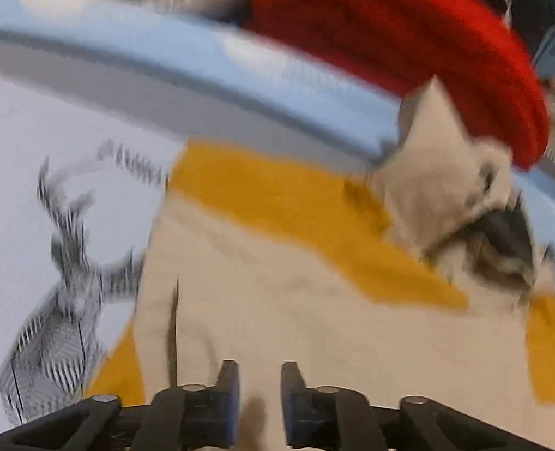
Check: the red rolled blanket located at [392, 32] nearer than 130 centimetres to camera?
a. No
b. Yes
b
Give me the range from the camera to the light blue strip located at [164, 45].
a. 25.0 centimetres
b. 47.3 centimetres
b
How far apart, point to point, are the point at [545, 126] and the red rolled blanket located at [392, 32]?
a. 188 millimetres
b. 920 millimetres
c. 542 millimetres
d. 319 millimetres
d
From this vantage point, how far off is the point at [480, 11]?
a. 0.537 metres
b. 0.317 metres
a
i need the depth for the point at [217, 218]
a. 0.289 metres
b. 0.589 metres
a
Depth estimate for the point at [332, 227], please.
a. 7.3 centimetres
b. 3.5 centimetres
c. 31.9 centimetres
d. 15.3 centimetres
c
